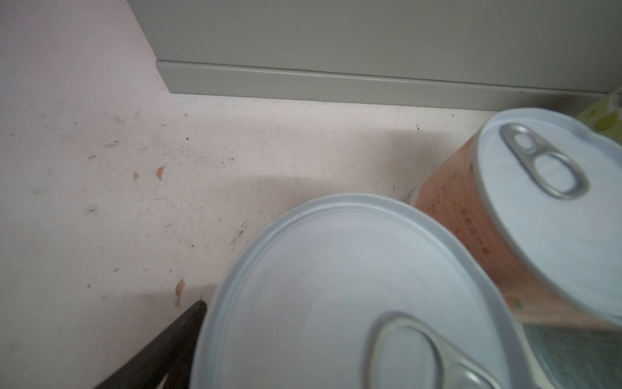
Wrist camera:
Operator: How far do you have to raise or lower the gripper, in its own frame, to point straight at the white-lidded can near [336, 286]? Use centimeters. Say it as you would aloud.
Robot: four centimetres up
